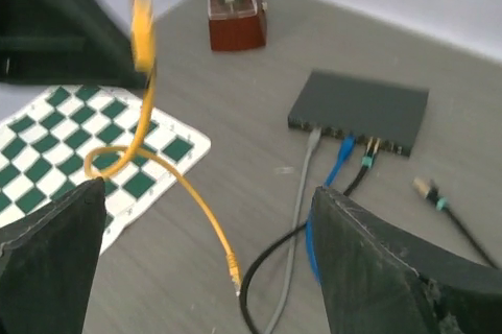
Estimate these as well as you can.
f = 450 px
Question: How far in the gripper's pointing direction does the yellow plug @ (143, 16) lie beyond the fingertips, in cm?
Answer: It's 10.1 cm.

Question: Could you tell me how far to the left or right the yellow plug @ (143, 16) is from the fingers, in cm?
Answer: Close to 3.0 cm left.

